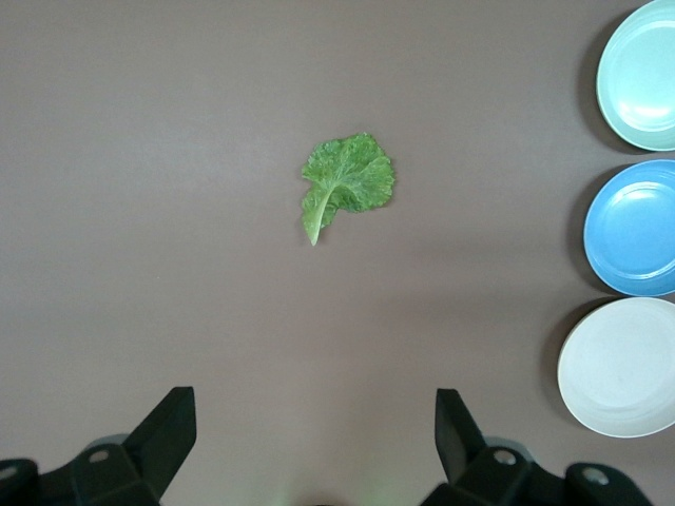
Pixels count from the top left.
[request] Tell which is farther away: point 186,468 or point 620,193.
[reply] Point 186,468
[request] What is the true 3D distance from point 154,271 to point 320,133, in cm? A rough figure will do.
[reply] 33 cm
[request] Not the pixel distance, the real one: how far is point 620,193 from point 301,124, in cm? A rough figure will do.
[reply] 47 cm
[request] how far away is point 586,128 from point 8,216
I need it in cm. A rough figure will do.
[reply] 87 cm
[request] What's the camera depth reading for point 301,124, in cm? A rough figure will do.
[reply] 59 cm
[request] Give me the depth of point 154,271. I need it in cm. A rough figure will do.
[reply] 63 cm
